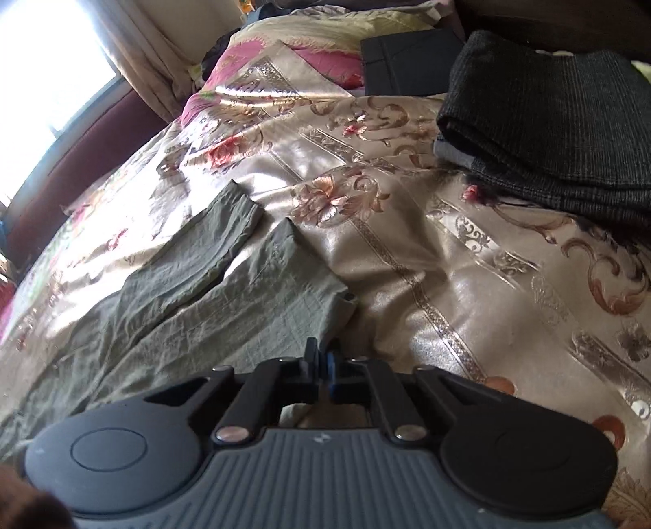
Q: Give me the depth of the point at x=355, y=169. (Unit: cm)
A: 23.5 cm.
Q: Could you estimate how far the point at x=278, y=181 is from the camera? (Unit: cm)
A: 29.9 cm.
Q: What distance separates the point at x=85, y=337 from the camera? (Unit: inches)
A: 12.3 in.
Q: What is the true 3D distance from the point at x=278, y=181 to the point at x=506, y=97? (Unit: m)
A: 0.226 m.
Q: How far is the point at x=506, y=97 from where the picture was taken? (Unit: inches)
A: 6.3 in.
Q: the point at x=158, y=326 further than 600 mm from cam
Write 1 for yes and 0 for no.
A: 0
